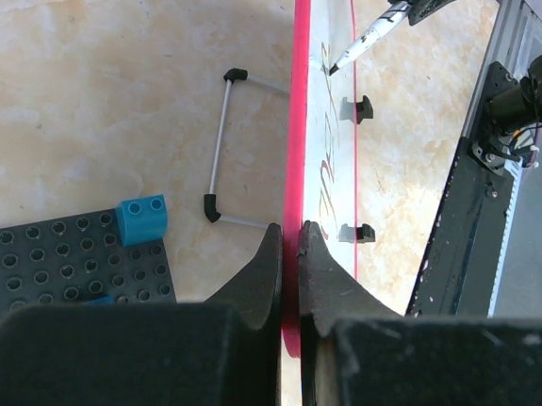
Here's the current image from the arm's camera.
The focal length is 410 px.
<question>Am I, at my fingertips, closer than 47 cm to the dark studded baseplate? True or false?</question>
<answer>true</answer>
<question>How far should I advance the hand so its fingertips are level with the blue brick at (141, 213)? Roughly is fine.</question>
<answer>approximately 9 cm</answer>
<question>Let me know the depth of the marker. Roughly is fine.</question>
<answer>approximately 23 cm</answer>
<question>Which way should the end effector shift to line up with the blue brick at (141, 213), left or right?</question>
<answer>left</answer>
